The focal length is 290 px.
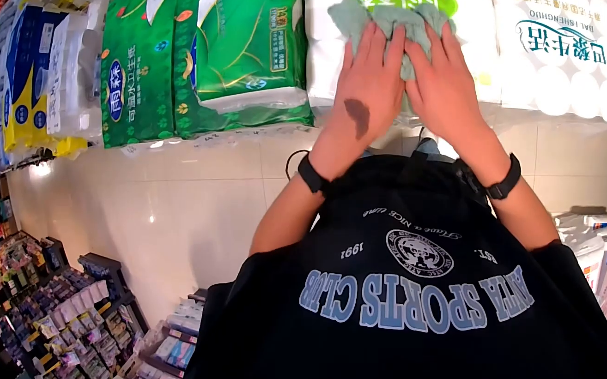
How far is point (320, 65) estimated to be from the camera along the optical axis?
374 millimetres

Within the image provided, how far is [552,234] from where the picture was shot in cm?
28.6

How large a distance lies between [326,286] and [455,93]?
0.27 m

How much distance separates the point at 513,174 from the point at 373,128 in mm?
195

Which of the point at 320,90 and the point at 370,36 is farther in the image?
the point at 320,90

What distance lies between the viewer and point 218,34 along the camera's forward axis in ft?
1.18

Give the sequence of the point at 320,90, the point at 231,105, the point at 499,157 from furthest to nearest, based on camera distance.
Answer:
1. the point at 231,105
2. the point at 320,90
3. the point at 499,157

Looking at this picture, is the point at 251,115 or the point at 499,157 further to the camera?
the point at 251,115

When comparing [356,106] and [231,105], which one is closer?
[356,106]

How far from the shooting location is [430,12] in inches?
11.19

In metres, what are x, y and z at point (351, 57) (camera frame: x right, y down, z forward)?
(0.056, -0.173, 0.340)

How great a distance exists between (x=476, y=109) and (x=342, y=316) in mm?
284

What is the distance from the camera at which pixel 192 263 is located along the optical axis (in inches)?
91.58

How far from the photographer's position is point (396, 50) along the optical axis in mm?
309

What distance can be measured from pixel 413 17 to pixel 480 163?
0.672ft

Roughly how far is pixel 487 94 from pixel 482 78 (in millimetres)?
25

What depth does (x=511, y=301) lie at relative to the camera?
19.9 cm

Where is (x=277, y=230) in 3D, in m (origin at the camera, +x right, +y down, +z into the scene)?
(-0.036, 0.056, 0.390)

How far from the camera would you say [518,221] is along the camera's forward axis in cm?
29.6

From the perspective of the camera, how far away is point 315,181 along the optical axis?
34.9cm

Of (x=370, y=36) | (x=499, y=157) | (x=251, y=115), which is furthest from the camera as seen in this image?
(x=251, y=115)

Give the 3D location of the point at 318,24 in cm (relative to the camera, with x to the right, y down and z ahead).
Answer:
(1.1, -23.7, 36.2)

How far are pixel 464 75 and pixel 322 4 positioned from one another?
0.23 m
